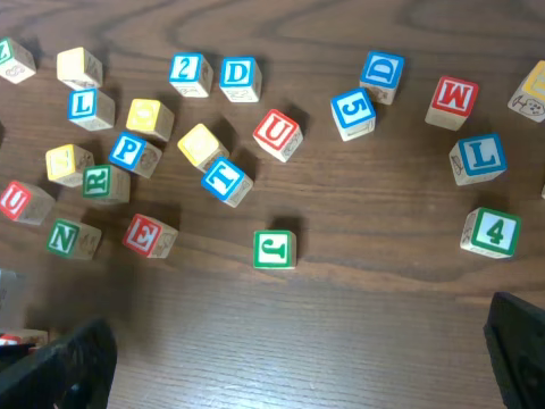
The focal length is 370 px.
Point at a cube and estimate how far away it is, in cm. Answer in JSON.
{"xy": [489, 238], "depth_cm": 26.8}
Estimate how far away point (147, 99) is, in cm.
38.1
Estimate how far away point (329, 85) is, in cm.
34.8
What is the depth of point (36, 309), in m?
0.36
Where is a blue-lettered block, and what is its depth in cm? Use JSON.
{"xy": [477, 157], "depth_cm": 28.1}
